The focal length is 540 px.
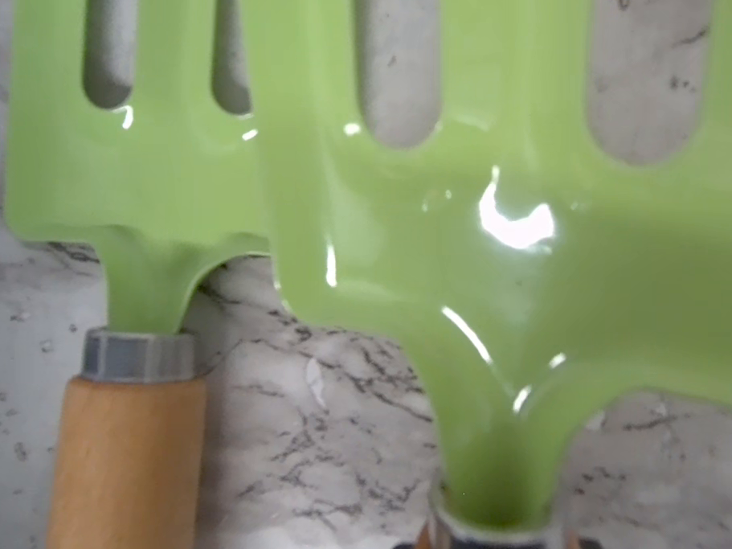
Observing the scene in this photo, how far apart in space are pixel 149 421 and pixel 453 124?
2.87 inches

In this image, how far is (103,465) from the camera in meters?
0.103

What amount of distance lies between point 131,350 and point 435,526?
0.201 feet

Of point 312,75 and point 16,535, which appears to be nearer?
point 312,75

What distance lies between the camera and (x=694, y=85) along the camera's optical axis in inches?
3.49

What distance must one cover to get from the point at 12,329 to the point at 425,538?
10.2 cm

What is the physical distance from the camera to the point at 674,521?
9.2 centimetres

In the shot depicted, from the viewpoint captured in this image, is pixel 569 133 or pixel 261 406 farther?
pixel 261 406

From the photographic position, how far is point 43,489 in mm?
133

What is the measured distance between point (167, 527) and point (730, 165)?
0.383ft

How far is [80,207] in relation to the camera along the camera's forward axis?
123mm

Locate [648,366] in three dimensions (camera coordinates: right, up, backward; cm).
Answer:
(5.2, -1.6, -9.1)

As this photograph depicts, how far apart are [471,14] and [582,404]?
0.071 metres

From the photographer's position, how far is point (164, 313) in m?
0.113

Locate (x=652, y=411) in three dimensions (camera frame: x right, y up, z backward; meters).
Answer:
(0.054, -0.024, -0.093)

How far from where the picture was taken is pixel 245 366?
11.8cm

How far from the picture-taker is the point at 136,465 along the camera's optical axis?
0.103m

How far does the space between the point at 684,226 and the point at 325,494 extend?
86 mm

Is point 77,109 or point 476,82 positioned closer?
point 476,82

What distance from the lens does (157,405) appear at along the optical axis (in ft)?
0.341

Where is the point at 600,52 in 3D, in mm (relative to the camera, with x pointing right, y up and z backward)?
(44, 39, -94)
